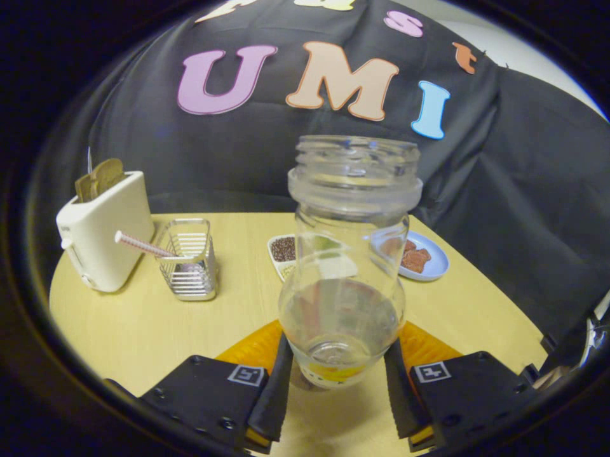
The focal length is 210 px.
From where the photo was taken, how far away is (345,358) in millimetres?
80

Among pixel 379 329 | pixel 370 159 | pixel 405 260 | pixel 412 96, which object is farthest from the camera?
pixel 412 96

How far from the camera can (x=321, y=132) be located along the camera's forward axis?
0.603m

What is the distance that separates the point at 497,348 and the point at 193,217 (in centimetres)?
73.1

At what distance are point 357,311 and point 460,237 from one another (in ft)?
3.653

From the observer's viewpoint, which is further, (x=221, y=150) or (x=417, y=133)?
(x=417, y=133)

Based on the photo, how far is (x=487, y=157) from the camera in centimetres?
71.1

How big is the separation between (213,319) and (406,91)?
0.937 m

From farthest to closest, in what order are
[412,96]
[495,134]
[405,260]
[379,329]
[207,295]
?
[495,134] → [412,96] → [405,260] → [207,295] → [379,329]

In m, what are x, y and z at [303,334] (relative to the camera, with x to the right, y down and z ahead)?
(-0.003, 0.058, 0.088)

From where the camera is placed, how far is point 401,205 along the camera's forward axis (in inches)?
2.48

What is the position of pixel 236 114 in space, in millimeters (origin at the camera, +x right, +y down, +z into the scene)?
(-223, -391, 516)

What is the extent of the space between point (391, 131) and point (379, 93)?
0.177 m

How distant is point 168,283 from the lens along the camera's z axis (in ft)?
0.773

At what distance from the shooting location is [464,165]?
0.775 metres

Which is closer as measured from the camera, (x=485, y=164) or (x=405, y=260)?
(x=405, y=260)

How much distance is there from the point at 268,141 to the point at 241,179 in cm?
16.0

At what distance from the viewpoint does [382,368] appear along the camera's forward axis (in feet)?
0.637

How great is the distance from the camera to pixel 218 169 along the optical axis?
1.969ft

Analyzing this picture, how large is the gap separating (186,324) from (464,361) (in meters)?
0.300

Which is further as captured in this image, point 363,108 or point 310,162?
point 363,108

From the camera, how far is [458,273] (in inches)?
16.51

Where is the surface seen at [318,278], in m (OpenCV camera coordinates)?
(0.005, 0.023, 0.080)
